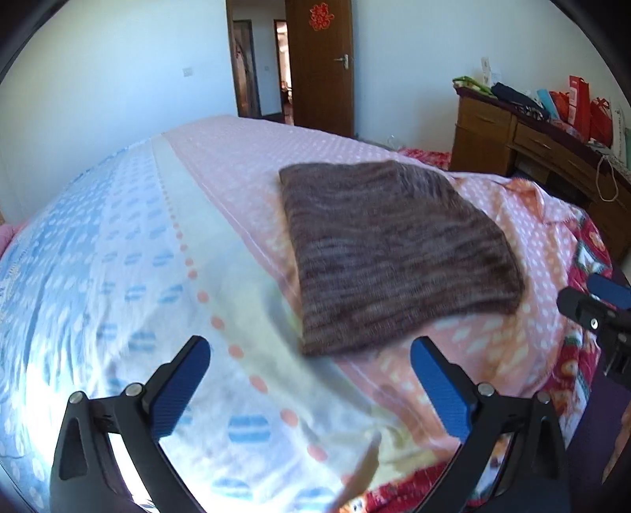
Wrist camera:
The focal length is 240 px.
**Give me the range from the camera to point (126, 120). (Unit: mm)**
1365

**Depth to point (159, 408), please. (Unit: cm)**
6.1

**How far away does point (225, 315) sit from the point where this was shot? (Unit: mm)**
210

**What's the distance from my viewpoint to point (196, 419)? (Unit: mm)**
144

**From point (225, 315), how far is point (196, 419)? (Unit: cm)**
9.8

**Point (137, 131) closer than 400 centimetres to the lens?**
Yes

